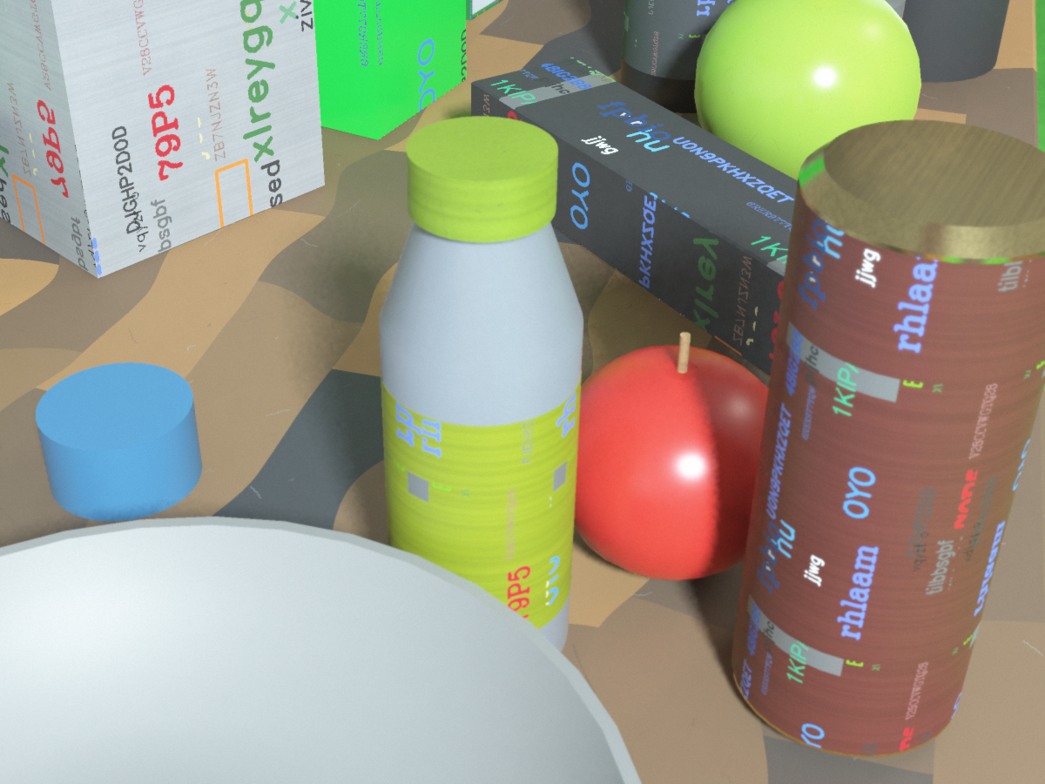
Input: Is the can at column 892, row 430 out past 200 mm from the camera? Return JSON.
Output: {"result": true}
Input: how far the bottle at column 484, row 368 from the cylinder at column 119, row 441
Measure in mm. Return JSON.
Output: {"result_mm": 133}
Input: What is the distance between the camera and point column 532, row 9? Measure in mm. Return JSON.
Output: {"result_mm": 718}
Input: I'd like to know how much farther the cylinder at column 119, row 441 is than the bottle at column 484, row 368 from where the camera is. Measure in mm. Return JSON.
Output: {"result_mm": 89}
